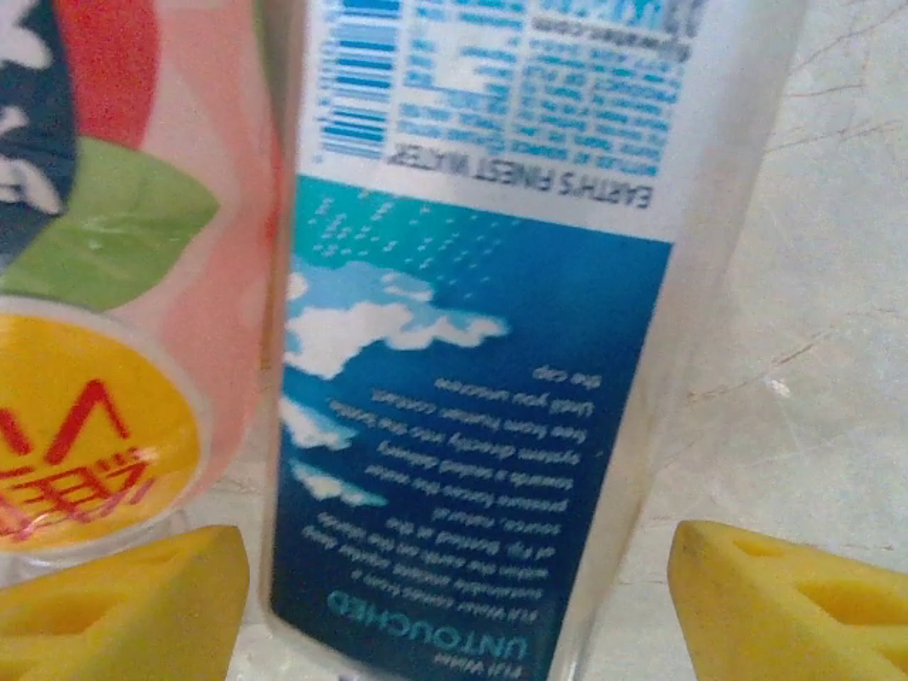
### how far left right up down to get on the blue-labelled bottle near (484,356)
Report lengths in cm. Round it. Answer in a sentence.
The alignment correction needed for the blue-labelled bottle near (484,356) in the gripper's own frame is 0 cm to the right and 5 cm up.

